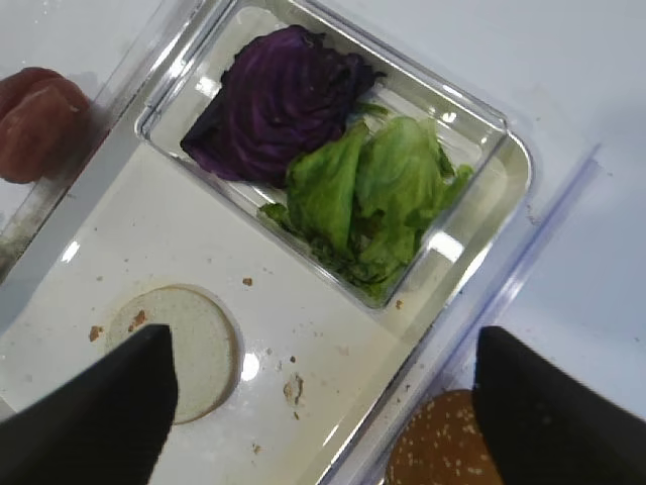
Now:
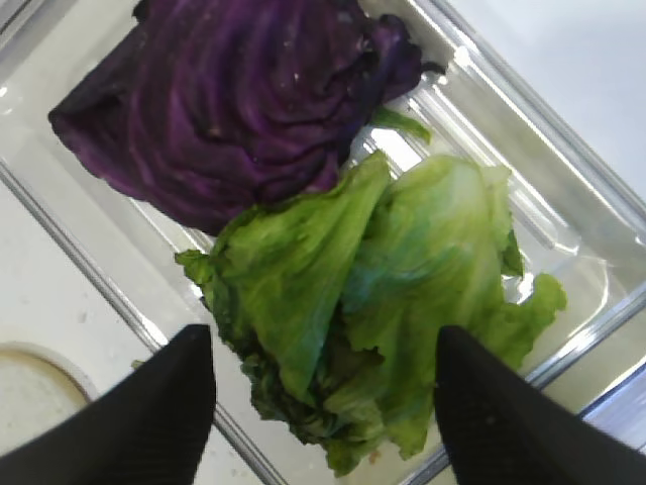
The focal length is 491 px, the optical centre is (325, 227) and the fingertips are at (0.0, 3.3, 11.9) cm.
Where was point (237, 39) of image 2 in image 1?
[280, 75]
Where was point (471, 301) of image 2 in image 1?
[424, 185]
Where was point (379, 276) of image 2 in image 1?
[373, 182]
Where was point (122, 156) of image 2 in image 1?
[221, 158]
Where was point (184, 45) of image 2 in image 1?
[254, 84]
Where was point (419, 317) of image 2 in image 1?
[398, 198]
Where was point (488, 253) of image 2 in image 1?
[428, 160]
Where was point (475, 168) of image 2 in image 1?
[414, 120]
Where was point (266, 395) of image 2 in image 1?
[327, 255]
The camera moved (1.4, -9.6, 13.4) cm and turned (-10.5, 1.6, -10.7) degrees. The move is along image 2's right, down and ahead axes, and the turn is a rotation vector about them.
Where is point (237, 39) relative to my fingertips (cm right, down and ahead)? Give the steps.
In image 1: (280, 75)
Lens distortion: small
With the camera's turn undone = (280, 75) rotated by (10.5, -1.6, 10.7) degrees = (302, -39)
Shift in y = -39 - 39 = -78 px
Pixels from centre = -39 - 227 = -266 px
Depth = (focal length × move down - pixels from centre × move ahead) / shift = (491 × (-9.6) - (-266) × 13.4) / (-78) = (-4713.6 - (-3564.4)) / (-78) = -1149.2 / (-78) = 14.7 cm
Right of the camera = (x - centre x) × depth / focal length = (237 - 325) × 14.7 / 491 = -2.6 cm
Down from the camera = (y - centre y) × depth / focal length = (39 - 227) × 14.7 / 491 = -5.6 cm
From the fingertips = (right, down, depth) - fingertips = (-2.6, -5.6, 14.7) - (0.0, 3.3, 11.9) = (-2.6, -8.9, 2.8) cm
Is that point where the fingertips would close? no
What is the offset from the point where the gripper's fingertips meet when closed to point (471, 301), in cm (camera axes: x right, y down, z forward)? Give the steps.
In image 1: (424, 185)
Lens distortion: small
With the camera's turn undone = (424, 185) rotated by (10.5, -1.6, 10.7) degrees = (427, 112)
Shift in y = 112 - 301 = -189 px
Pixels from centre = 112 - 227 = -115 px
Depth = (focal length × move down - pixels from centre × move ahead) / shift = (491 × (-9.6) - (-115) × 13.4) / (-189) = (-4713.6 - (-1541)) / (-189) = -3172.6 / (-189) = 16.8 cm
Right of the camera = (x - centre x) × depth / focal length = (471 - 325) × 16.8 / 491 = 5.0 cm
Down from the camera = (y - centre y) × depth / focal length = (301 - 227) × 16.8 / 491 = 2.5 cm
From the fingertips = (right, down, depth) - fingertips = (5.0, 2.5, 16.8) - (0.0, 3.3, 11.9) = (5.0, -0.8, 4.9) cm
Is that point where the fingertips would close? no
